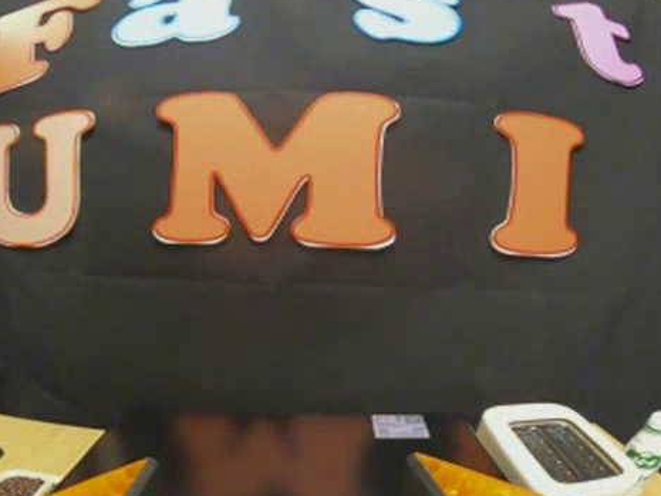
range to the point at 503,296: 71 centimetres
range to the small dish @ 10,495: 42 centimetres
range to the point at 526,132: 70 centimetres
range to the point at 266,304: 70 centimetres
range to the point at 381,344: 71 centimetres
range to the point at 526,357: 72 centimetres
